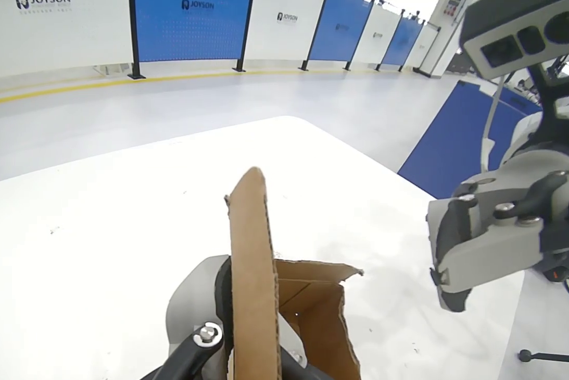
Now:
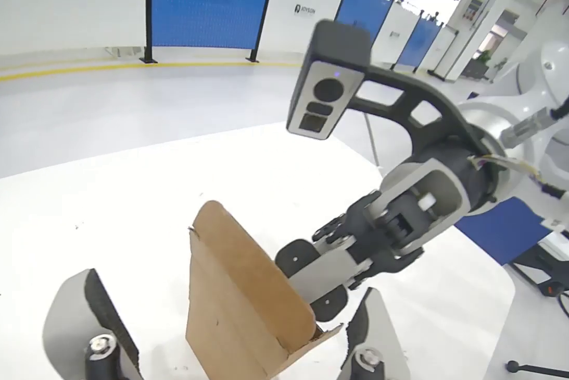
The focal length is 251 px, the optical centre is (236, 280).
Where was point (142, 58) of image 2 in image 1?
[130, 74]
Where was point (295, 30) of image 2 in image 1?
[279, 38]
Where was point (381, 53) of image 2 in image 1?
[366, 55]
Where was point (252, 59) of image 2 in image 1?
[239, 69]
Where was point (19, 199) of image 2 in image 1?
out of view
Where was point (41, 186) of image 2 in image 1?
[16, 193]
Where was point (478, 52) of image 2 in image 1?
hidden
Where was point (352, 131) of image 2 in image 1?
[342, 129]
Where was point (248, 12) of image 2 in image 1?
[231, 23]
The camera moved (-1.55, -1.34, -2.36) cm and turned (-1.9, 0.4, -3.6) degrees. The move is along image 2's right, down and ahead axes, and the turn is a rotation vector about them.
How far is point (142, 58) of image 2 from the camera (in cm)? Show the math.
In image 1: (130, 74)
Lens distortion: too large to triangulate
Depth by eye ≈ 229.8 cm
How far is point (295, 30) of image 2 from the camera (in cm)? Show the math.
In image 1: (279, 38)
Lens distortion: too large to triangulate
Depth by eye ≈ 293.7 cm
